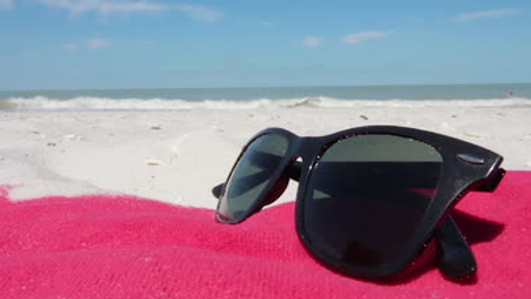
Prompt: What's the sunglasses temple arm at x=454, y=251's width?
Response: 1.3 cm

